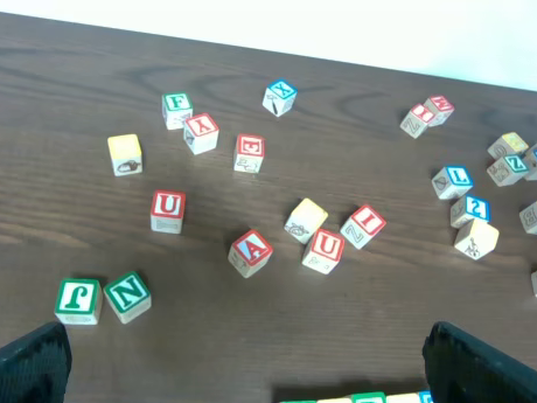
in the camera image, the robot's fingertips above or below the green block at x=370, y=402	above
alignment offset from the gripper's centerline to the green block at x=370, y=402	4 inches right, 8 inches down
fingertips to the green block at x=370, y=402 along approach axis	5 inches
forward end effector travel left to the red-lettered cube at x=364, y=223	11 inches
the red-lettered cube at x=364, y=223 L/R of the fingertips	right
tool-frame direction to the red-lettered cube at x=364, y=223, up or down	down
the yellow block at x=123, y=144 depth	16 inches
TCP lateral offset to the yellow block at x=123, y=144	5 inches left
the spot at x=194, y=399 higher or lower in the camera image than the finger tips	lower
